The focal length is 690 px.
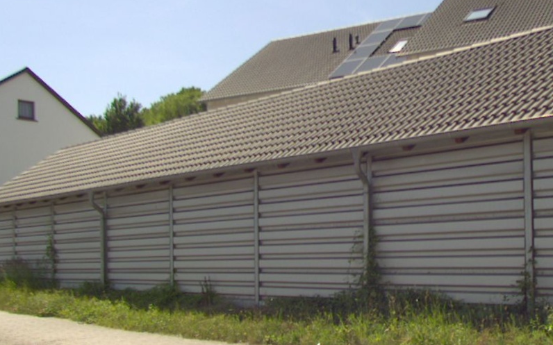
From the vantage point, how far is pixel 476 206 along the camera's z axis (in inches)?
369

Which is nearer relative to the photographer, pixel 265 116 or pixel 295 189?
pixel 295 189

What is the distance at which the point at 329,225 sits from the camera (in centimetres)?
1153

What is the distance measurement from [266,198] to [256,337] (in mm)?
2935

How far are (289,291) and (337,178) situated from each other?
2.16 meters

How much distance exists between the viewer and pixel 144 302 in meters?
14.8

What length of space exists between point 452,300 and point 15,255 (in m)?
15.0

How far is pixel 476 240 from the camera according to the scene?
9328 mm

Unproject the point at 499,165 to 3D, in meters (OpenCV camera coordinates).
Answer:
(3.02, -0.10, 9.17)

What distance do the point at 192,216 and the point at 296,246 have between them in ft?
10.2

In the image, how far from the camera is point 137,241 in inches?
625

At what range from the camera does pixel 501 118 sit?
8.98 meters

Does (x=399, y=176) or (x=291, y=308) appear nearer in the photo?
(x=399, y=176)

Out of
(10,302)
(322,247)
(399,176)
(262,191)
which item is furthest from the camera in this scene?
(10,302)

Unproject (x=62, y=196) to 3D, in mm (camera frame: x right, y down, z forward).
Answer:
(-5170, 626, 17611)

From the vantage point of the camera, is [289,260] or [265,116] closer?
[289,260]

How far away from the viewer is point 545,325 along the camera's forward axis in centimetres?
777

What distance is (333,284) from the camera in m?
11.3

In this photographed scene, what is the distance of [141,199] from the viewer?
51.7 ft

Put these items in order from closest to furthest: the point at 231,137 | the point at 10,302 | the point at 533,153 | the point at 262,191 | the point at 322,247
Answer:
the point at 533,153 → the point at 322,247 → the point at 262,191 → the point at 231,137 → the point at 10,302

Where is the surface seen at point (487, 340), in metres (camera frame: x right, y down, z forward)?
(2.54, 1.95, 7.97)

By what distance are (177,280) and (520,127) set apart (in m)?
8.35

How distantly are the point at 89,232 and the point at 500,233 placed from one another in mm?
11347
